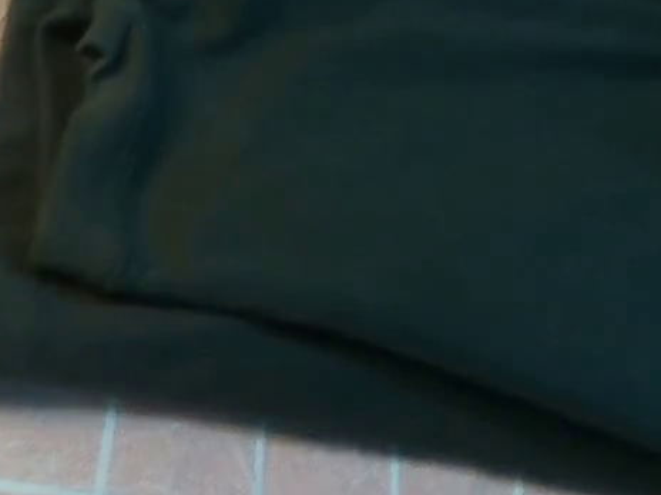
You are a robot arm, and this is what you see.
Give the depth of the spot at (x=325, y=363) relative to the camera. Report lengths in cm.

The depth is 40 cm.

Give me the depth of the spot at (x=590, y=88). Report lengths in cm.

The camera is 49 cm from the spot at (x=590, y=88).

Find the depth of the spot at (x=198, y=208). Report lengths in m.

It's about 0.39 m away.

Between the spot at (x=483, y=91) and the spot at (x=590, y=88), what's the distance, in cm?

Best guess: 5 cm.

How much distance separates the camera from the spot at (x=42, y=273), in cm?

I'd say 36 cm.

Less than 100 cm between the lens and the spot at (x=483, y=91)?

Yes.

